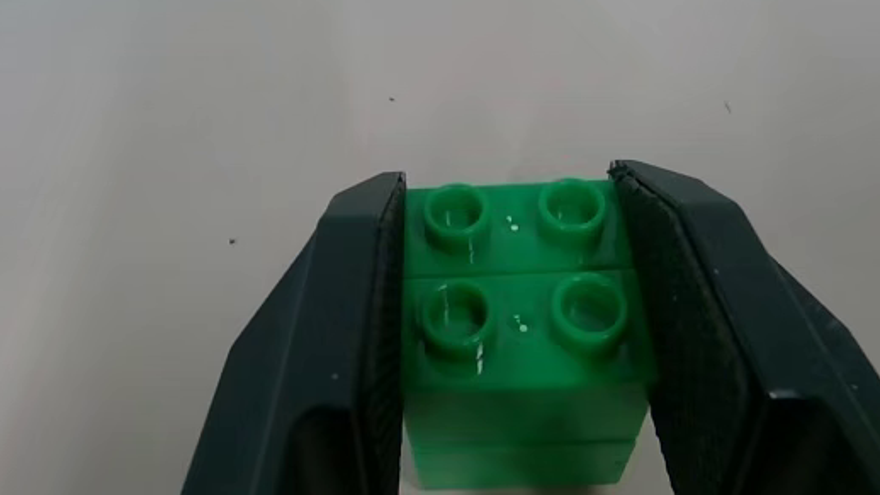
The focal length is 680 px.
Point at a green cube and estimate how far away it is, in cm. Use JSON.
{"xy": [525, 332], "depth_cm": 8.3}
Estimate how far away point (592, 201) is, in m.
0.095
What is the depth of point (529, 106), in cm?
15.3
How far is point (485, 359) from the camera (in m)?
0.082
